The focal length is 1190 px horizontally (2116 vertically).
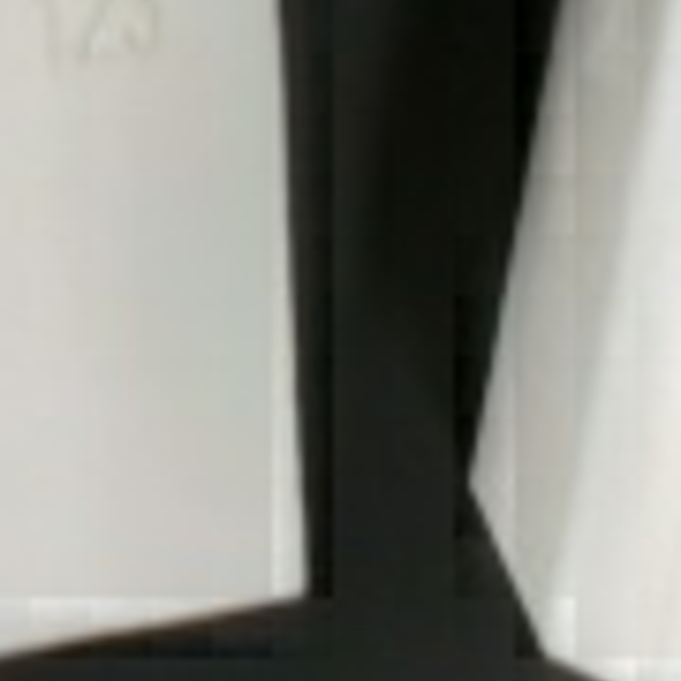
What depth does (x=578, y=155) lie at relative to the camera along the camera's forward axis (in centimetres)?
12.0

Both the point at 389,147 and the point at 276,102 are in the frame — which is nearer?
the point at 276,102

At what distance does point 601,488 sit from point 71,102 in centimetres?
5.0

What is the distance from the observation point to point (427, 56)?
134 millimetres

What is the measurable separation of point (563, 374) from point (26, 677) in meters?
0.064

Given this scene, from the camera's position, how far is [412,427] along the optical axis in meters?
0.138

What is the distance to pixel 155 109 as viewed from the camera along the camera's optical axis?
10.2 cm

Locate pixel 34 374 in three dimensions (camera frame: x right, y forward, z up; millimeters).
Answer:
(-27, 103, -2)

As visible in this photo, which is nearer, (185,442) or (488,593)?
(185,442)

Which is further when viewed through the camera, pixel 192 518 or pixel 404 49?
pixel 404 49

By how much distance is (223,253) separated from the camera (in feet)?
0.340

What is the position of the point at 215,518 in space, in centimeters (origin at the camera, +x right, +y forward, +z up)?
(-1.1, 10.6, -0.9)

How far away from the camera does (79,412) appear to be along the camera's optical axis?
4.08 inches

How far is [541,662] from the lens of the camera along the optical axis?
0.470 feet

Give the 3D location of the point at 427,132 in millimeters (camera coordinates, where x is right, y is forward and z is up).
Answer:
(10, 135, 13)

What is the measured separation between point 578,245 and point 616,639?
0.070 ft

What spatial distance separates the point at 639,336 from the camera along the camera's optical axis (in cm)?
10.8

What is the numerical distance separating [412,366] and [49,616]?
0.159 feet

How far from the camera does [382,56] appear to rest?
0.436 feet

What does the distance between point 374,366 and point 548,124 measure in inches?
0.96

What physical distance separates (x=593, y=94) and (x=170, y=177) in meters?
0.043
